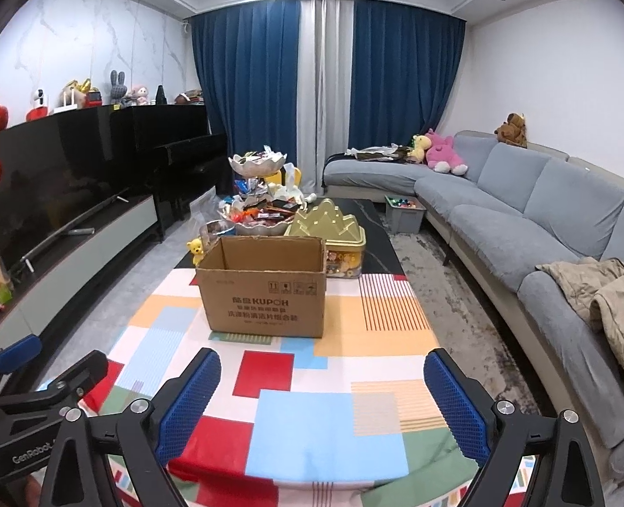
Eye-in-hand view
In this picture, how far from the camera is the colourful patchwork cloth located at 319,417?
13.9 in
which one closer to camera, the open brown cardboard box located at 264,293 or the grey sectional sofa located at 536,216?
the open brown cardboard box
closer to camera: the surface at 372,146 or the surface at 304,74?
the surface at 304,74
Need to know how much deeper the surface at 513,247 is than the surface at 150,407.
30.6 in
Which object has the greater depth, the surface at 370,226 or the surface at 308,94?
the surface at 308,94
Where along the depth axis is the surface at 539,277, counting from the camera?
26.9 in
